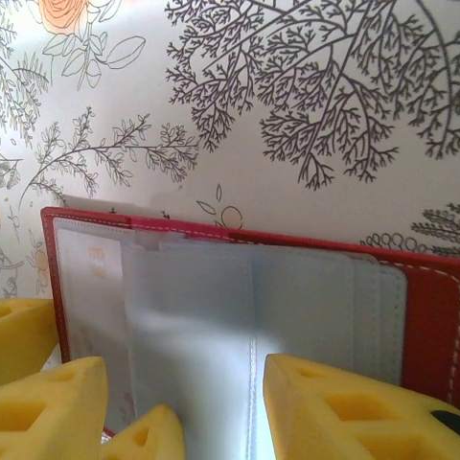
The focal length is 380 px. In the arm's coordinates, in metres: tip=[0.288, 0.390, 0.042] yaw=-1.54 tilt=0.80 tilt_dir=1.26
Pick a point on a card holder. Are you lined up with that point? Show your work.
Card holder: pixel (437, 298)
Going straight down, the gripper lands at: (230, 345)
Gap right in the image ≈ 0.047 m
Gap up in the image ≈ 0.024 m
Image right, in the arm's axes = (cos(yaw), sin(yaw)) = (cos(-1.54), sin(-1.54)) = (0.031, -1.000)
Image up, in the arm's axes = (-sin(yaw), cos(yaw)) = (1.000, 0.031)
Move = gap right × image right + gap up × image up = 0.047 × (0.031, -1.000) + 0.024 × (1.000, 0.031) = (0.025, -0.046) m
Target = tip + move = (0.288, 0.390) + (0.025, -0.046) = (0.313, 0.344) m
Length of the move = √(0.025² + (-0.046)²) = 0.052 m
Lined up (within 0.02 m)? 0.052 ≥ 0.02, so no
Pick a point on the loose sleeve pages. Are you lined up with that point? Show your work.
Loose sleeve pages: pixel (197, 317)
Going straight down, the gripper lands at: (230, 345)
Gap right in the image ≈ -0.010 m
Gap up in the image ≈ 0.006 m
Image right, in the arm's axes = (cos(yaw), sin(yaw)) = (cos(-1.54), sin(-1.54)) = (0.031, -1.000)
Image up, in the arm's axes = (-sin(yaw), cos(yaw)) = (1.000, 0.031)
Move = gap right × image right + gap up × image up = -0.010 × (0.031, -1.000) + 0.006 × (1.000, 0.031) = (0.006, 0.010) m
Target = tip + move = (0.288, 0.390) + (0.006, 0.010) = (0.294, 0.400) m
Length of the move = √(0.006² + 0.010²) = 0.012 m
Lined up (within 0.02 m)? 0.012 < 0.02, so yes
